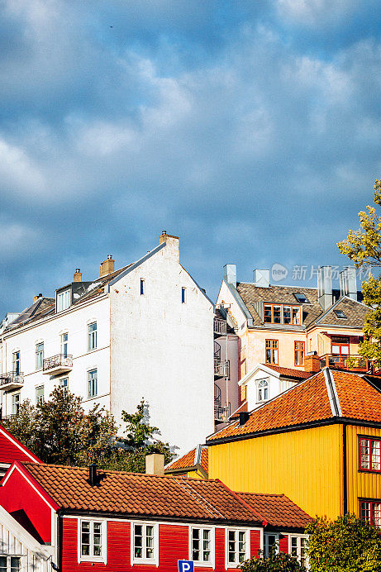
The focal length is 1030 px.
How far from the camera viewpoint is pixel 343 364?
2980 inches

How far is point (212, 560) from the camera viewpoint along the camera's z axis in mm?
42763

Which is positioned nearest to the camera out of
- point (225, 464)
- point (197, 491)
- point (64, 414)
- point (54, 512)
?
point (54, 512)

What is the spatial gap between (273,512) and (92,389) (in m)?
32.1

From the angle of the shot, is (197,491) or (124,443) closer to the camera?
(197,491)

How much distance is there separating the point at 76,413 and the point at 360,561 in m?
28.4

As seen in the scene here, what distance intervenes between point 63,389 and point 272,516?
1322 inches

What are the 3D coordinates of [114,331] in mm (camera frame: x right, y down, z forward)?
(-5575, 3363, 75319)

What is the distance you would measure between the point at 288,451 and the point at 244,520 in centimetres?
665

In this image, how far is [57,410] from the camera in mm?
67168

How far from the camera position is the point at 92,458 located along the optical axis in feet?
210

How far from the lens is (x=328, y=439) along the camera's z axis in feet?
156

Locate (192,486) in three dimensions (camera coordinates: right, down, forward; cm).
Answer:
(11, 889, 4569)

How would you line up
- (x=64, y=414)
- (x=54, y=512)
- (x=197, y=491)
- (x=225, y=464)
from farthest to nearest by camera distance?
1. (x=64, y=414)
2. (x=225, y=464)
3. (x=197, y=491)
4. (x=54, y=512)

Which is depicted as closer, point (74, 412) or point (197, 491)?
point (197, 491)

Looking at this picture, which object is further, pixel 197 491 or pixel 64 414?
pixel 64 414

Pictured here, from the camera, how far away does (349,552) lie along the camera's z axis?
144 ft

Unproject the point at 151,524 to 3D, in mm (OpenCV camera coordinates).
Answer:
(-1556, 9545, 41247)

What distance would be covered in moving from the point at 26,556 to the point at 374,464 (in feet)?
60.1

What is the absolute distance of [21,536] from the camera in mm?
37263

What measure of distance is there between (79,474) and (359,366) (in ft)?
74.8

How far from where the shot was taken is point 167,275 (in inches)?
3119

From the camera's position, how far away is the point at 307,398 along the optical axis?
50.9 metres
